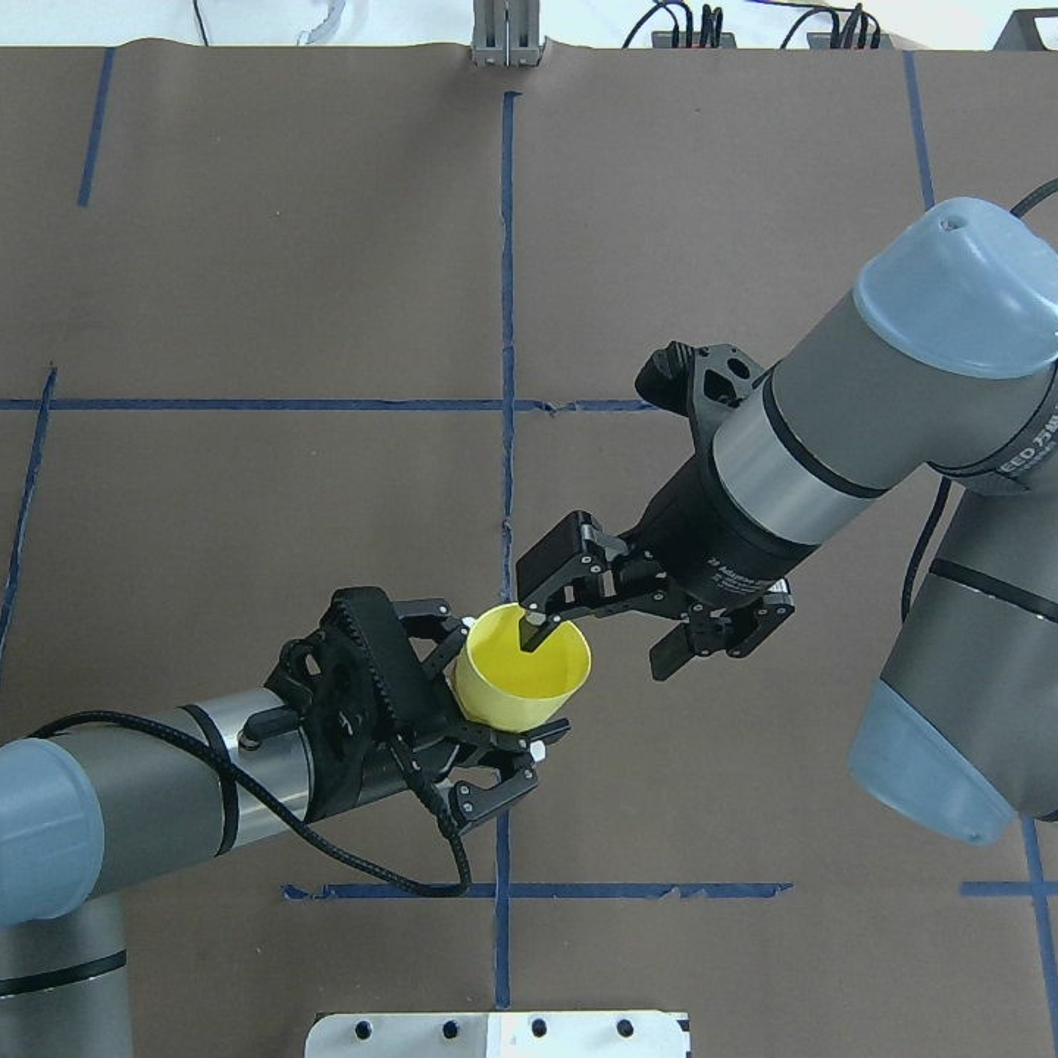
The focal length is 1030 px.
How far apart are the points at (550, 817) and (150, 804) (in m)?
0.382
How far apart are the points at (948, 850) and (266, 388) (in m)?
0.665
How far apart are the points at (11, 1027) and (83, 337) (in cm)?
61.2
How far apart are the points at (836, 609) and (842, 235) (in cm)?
36.9
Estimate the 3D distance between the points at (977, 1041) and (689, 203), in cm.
73.4
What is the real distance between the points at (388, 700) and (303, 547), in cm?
40.3
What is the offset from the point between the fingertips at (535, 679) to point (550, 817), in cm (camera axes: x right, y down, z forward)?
1.2, 12.3, 12.6
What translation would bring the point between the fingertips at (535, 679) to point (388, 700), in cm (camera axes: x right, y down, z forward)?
-6.9, -1.6, -17.2
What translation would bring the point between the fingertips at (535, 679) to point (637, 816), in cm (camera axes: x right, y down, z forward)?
7.7, 12.2, 12.9
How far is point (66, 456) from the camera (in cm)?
87.4
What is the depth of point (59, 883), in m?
0.431
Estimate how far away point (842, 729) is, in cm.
79.9
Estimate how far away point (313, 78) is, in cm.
102.6
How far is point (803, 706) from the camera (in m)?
0.806
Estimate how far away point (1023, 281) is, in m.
0.375
